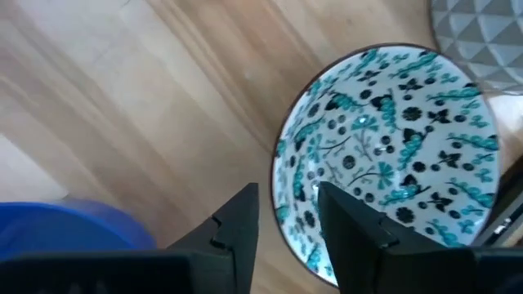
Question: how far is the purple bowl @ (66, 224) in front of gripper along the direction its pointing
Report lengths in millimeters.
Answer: Looks like 27 mm.

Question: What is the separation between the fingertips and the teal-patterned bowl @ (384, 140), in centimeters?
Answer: It measures 9.5 cm.

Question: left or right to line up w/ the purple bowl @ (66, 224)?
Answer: left

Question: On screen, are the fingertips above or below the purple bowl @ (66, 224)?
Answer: The fingertips appear above the purple bowl @ (66, 224) in the camera image.

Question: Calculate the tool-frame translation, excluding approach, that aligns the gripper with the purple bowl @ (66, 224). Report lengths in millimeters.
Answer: Move 124 mm to the left and 38 mm down.

